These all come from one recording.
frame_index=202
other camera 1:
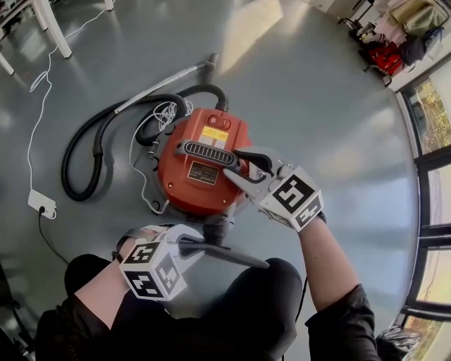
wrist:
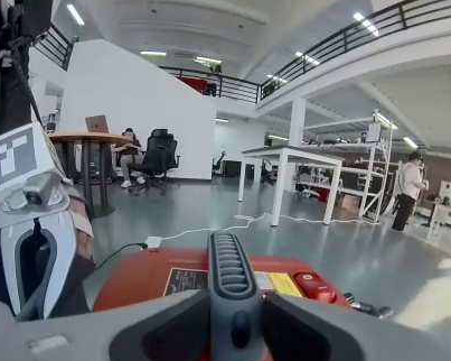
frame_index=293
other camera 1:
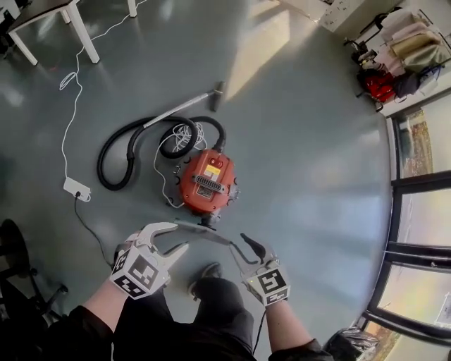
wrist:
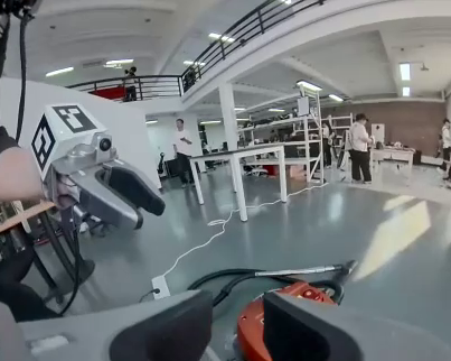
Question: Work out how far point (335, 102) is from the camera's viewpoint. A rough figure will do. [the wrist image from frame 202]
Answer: 13 feet

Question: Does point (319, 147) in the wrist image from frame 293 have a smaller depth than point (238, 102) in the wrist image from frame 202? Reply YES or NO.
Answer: YES

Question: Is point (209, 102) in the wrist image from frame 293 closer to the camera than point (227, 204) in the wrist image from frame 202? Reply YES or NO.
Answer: NO

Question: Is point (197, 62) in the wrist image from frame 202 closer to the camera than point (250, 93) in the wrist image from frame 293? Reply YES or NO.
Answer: NO

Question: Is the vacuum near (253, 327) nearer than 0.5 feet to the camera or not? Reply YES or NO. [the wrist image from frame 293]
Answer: NO

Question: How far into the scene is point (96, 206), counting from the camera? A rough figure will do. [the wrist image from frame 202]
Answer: 6 feet

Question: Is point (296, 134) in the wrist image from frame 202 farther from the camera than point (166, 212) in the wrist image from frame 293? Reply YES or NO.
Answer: YES

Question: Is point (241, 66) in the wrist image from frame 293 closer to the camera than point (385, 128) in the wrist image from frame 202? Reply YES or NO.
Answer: NO

